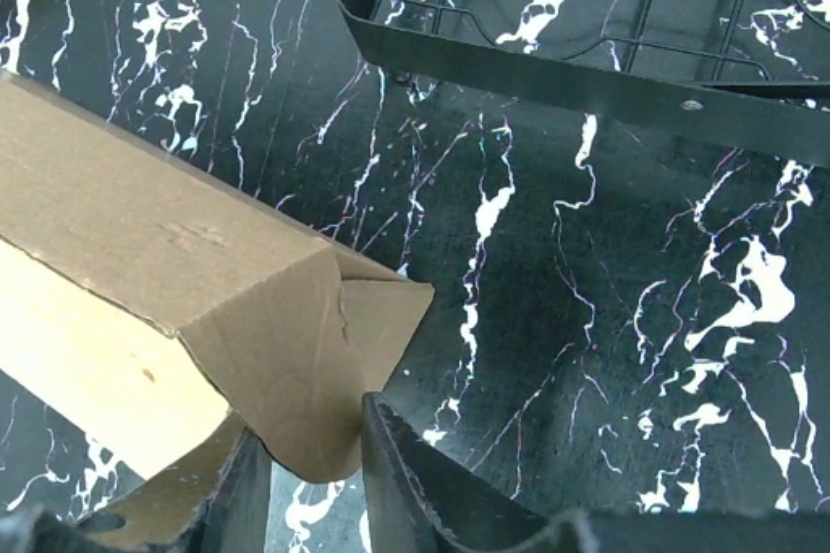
What side-to-side motion aligns the claw with the cardboard near [141, 293]?
About 3.2 cm to the left.

Checking: how far is the cardboard near [141, 293] from my camera right now?
Maybe 11.7 cm.

